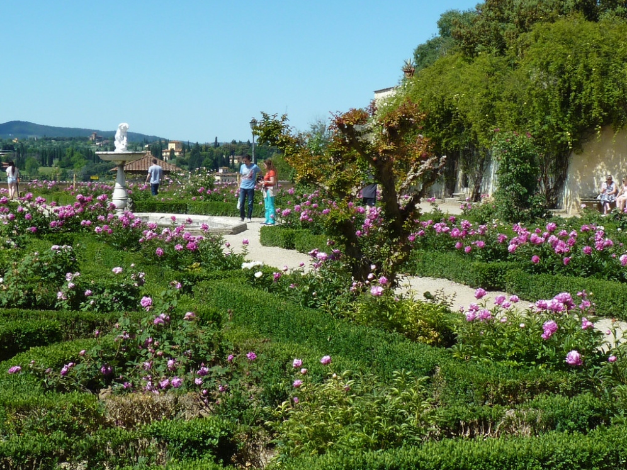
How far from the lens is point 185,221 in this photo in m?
17.0

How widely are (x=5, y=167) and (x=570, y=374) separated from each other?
19.3 m

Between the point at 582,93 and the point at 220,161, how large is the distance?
3133 cm

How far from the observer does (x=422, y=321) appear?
7.25m

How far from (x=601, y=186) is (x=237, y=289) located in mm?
15390

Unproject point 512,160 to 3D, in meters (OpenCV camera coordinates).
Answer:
(3.68, -1.40, 16.99)

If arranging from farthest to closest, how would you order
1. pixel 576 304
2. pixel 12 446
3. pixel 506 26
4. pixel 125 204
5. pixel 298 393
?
pixel 506 26 → pixel 125 204 → pixel 576 304 → pixel 298 393 → pixel 12 446

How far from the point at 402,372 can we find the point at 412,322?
124 cm

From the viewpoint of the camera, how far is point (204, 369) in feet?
20.6

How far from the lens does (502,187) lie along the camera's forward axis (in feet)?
56.1

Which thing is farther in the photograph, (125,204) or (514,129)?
(514,129)

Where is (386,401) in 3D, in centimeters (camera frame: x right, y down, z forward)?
(41, 94, 524)

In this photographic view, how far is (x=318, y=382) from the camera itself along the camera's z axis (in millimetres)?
5946

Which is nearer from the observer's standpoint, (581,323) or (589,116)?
(581,323)

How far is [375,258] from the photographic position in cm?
851

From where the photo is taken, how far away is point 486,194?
83.1 feet

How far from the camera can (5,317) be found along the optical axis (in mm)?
7874

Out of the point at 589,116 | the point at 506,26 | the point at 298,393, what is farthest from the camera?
the point at 506,26

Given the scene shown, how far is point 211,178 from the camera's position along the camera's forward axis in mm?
23375

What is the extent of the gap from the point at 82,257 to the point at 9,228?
5.36 feet

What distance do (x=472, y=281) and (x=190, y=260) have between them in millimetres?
3382

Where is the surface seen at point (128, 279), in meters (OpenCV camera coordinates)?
(-1.77, 0.43, 8.67)

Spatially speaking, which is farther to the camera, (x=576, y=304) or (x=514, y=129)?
(x=514, y=129)
